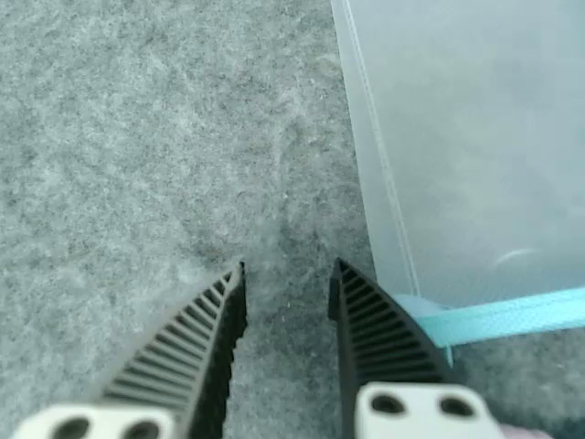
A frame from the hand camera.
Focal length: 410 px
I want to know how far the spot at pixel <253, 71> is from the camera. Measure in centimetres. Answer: approx. 17.7 centimetres
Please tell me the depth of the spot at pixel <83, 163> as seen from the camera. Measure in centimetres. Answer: approx. 17.7 centimetres
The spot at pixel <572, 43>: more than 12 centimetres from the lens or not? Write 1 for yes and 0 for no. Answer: 1
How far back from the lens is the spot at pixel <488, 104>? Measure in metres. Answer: approx. 0.161 metres
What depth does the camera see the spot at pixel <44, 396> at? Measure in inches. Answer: approx. 6.2 inches
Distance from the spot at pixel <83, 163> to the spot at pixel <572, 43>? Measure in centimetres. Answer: approx. 20.6 centimetres
